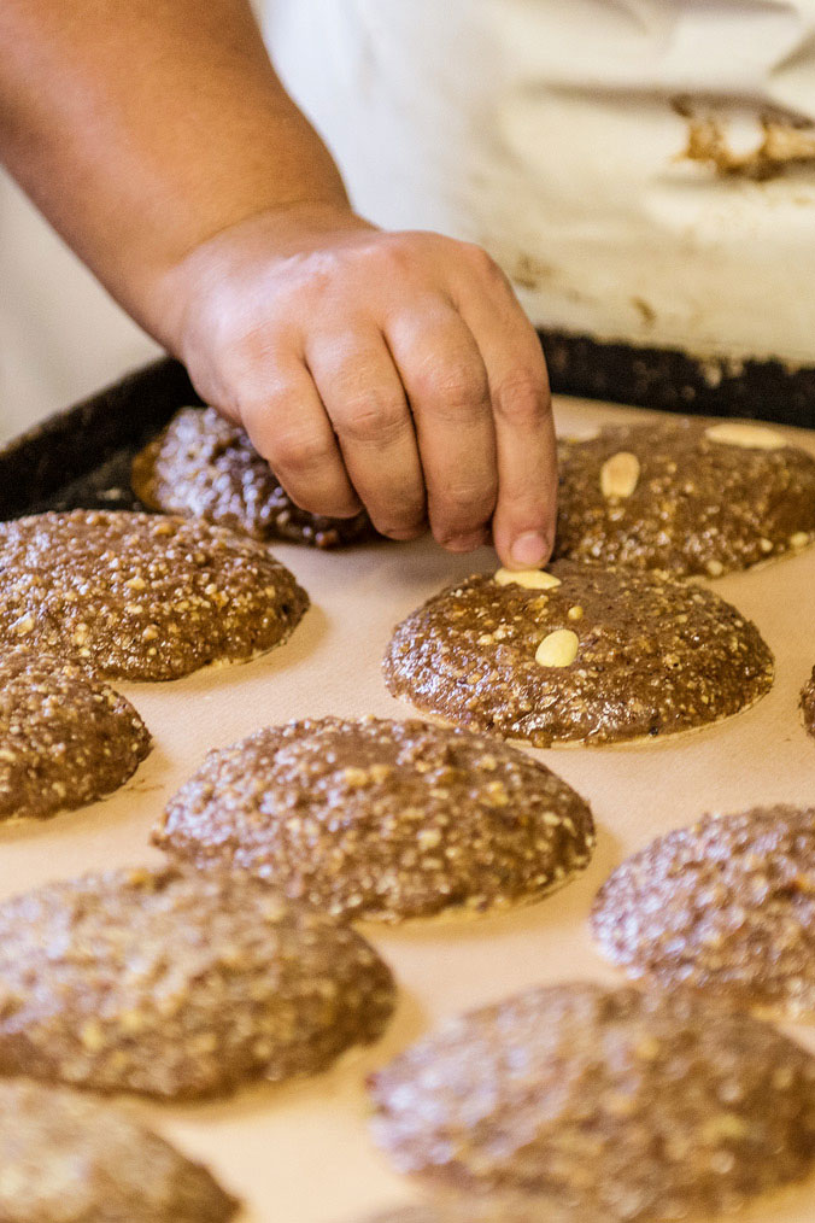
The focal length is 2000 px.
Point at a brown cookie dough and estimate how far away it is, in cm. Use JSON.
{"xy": [381, 817], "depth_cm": 41.0}
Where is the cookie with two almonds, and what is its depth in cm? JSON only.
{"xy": [578, 656], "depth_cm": 46.8}
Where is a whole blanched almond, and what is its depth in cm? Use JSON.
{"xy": [745, 436], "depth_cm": 55.9}
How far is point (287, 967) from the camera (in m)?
0.37
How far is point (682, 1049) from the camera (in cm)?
35.2
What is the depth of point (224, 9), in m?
0.56
